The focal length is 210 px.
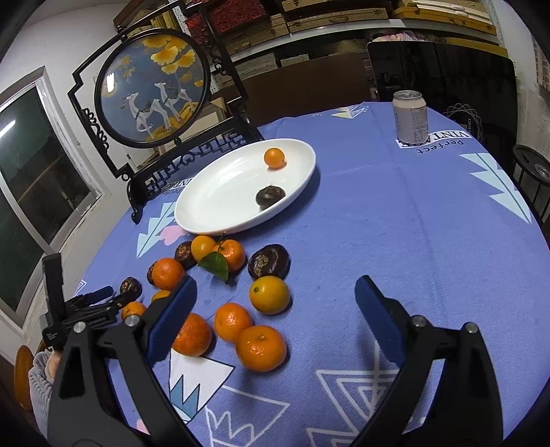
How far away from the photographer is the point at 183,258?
263mm

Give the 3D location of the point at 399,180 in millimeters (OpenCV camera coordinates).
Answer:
(174, -52, 254)

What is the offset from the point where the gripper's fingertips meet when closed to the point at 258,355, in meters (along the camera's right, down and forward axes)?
(-0.013, 0.065, 0.004)

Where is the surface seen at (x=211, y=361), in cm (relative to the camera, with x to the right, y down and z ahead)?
(-6.2, 14.1, 16.6)

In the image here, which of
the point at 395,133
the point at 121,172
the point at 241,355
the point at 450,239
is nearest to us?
the point at 241,355

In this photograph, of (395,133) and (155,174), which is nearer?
(395,133)

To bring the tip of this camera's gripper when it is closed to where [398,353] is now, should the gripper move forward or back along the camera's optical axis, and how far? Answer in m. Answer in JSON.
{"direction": "back", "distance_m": 0.071}

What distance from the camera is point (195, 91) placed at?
1.313 ft

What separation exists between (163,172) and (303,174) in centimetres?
37.8

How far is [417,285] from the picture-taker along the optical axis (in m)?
0.151

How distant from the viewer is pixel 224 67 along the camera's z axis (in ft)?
1.273

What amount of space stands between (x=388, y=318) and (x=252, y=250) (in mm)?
202

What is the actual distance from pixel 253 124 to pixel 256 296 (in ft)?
1.336

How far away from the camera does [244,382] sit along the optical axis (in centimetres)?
14.3

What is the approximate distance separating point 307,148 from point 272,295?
0.833ft

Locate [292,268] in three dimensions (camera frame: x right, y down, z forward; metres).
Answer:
(0.018, 0.053, 0.221)

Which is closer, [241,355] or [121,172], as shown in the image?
[241,355]

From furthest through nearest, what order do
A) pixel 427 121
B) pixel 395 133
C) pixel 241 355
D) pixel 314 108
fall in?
1. pixel 314 108
2. pixel 395 133
3. pixel 427 121
4. pixel 241 355

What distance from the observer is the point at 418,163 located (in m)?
0.265

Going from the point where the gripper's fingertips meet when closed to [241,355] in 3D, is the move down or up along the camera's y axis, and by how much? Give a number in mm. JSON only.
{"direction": "down", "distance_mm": 71}

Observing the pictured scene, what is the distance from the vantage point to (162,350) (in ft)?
0.213

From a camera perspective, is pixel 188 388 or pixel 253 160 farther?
pixel 253 160

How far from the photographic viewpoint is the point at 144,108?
0.383 meters

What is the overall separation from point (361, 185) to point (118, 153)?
1517mm

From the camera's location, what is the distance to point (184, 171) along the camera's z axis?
0.516 m

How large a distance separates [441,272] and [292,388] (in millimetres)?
167

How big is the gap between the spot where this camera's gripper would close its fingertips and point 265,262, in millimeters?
87
